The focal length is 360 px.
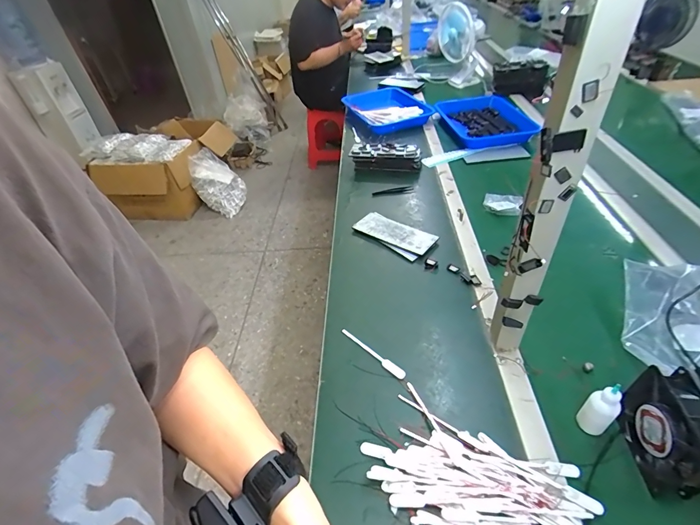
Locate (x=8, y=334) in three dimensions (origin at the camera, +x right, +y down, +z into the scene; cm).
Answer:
(-15.6, 3.3, 16.7)

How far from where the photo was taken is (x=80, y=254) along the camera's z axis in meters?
0.20

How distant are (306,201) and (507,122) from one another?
4.276 ft

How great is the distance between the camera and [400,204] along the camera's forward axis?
962 millimetres

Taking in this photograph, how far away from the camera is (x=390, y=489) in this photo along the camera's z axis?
477mm

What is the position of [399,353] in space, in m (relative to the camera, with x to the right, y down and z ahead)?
(0.086, 0.157, 0.632)

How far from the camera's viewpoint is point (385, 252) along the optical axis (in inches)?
33.09

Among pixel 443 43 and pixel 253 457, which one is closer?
pixel 253 457

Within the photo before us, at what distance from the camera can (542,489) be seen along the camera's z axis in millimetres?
456

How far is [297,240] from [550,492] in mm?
1688

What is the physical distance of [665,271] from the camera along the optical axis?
2.151ft

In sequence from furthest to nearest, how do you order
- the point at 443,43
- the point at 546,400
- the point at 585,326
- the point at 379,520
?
the point at 443,43 → the point at 585,326 → the point at 546,400 → the point at 379,520

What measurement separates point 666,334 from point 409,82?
4.583ft

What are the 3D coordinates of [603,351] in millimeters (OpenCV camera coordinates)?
(421, 148, 605)

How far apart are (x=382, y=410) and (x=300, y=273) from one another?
1304 millimetres

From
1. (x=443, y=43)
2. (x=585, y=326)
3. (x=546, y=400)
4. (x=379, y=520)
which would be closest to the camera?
(x=379, y=520)

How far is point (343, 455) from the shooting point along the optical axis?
522mm

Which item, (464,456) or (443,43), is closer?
(464,456)

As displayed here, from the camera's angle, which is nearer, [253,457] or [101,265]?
[101,265]

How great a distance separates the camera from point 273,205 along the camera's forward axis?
7.489 feet

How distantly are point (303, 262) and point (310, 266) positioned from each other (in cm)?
5.1

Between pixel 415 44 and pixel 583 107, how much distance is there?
2045mm

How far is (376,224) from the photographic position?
88.8cm
